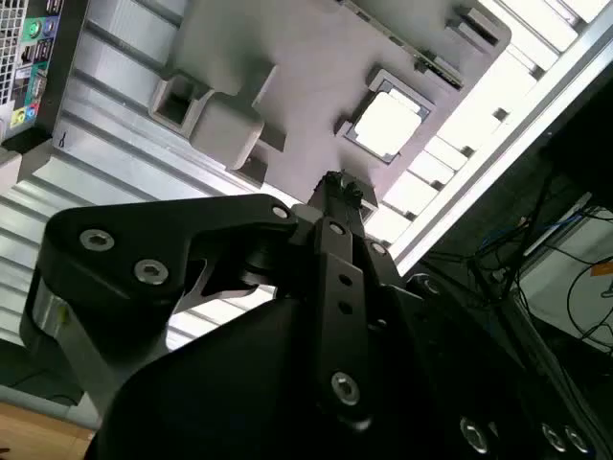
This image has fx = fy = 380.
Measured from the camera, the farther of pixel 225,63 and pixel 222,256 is pixel 225,63.
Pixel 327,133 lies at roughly thirty-three centimetres from the camera.
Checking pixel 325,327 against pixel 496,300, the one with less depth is pixel 325,327.
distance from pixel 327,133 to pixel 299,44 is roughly seven centimetres
